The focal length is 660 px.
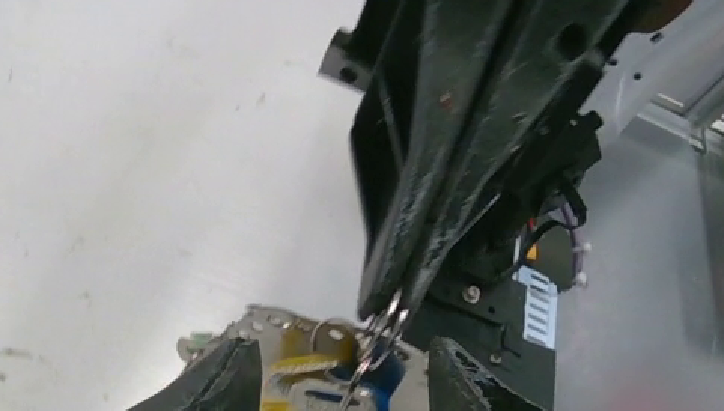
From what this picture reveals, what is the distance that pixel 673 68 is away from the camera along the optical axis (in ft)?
1.485

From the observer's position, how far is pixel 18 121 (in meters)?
0.478

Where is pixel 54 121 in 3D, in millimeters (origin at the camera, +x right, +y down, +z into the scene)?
(-229, -62, 488)

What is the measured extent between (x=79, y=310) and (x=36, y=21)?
0.266 m

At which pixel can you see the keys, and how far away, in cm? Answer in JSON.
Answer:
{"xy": [348, 395], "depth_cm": 15.6}

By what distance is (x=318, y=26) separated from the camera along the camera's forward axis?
664mm

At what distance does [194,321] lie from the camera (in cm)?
43.2

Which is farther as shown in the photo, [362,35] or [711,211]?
[711,211]

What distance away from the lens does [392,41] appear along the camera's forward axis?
19.8 cm

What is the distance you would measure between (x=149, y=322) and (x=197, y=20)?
0.309 m

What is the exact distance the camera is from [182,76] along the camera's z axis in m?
0.561

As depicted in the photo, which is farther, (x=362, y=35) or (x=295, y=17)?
(x=295, y=17)

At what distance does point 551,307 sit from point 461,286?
91 mm

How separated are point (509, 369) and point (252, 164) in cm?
25.9

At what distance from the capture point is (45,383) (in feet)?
1.229

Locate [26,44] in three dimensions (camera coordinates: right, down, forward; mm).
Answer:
(-265, -126, 523)

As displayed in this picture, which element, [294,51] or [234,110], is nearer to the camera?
[234,110]

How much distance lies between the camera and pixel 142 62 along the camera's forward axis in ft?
1.821
